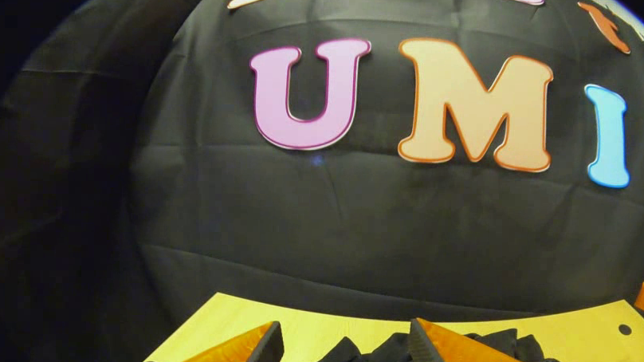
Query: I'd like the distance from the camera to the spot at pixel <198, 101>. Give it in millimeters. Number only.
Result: 591
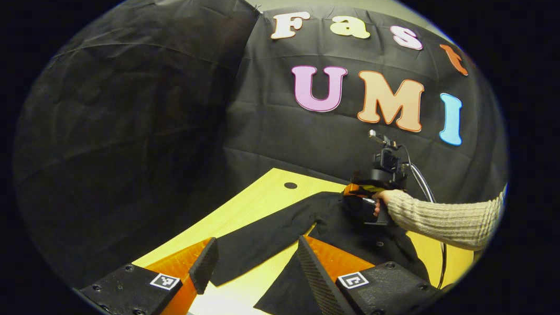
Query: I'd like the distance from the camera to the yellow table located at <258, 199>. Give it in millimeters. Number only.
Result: 483
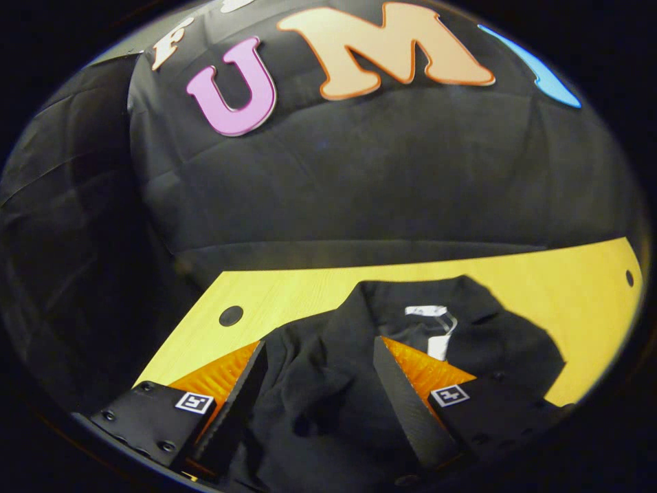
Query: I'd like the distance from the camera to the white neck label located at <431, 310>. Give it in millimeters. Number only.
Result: 261
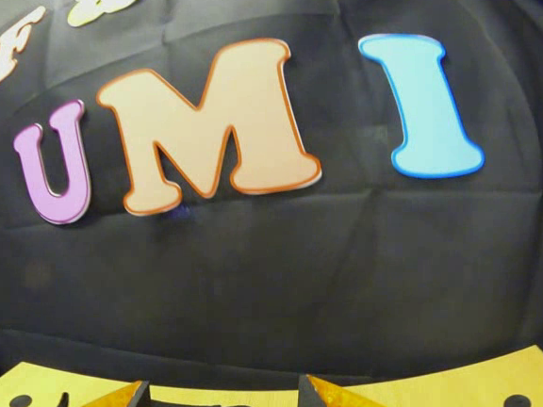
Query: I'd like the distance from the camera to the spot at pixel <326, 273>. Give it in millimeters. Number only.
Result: 483
